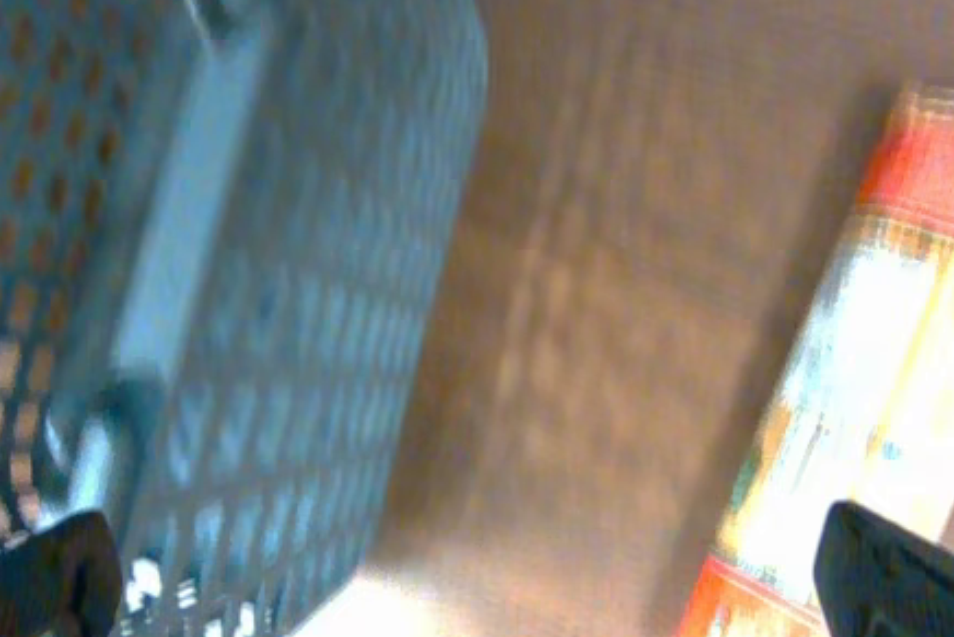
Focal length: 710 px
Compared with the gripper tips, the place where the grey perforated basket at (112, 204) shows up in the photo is higher.
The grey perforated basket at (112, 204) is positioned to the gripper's left.
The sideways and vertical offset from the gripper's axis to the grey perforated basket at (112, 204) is 0.231 metres to the left and 0.075 metres down.
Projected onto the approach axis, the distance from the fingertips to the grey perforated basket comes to 0.361 metres.
